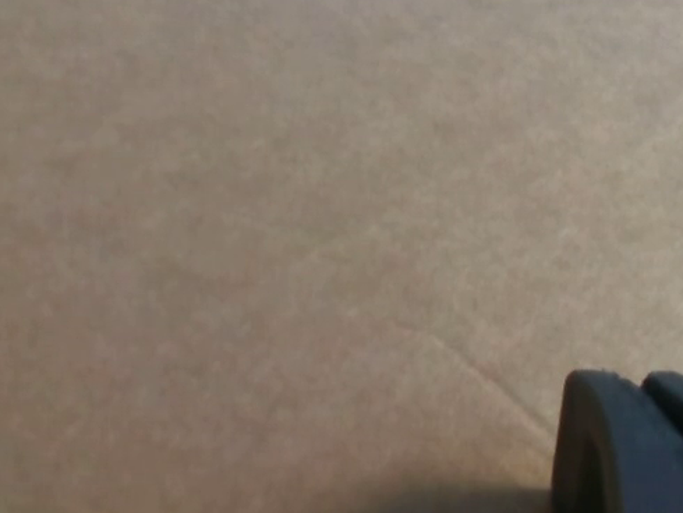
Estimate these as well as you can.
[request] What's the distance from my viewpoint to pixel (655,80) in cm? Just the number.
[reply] 26.9
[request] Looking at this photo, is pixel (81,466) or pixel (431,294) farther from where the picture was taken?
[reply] pixel (431,294)
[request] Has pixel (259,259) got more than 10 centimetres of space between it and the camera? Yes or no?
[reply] yes
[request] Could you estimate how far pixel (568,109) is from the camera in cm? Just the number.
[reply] 25.7
